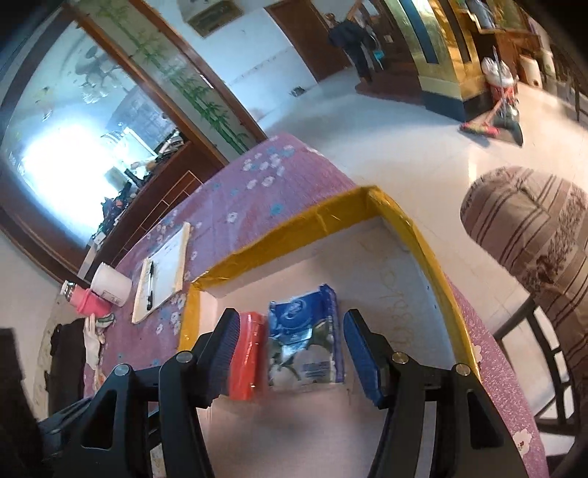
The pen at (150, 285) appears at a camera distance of 40.9 centimetres.
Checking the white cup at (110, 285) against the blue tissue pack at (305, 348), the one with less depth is the blue tissue pack.
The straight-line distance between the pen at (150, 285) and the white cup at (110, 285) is 16.7 centimetres.
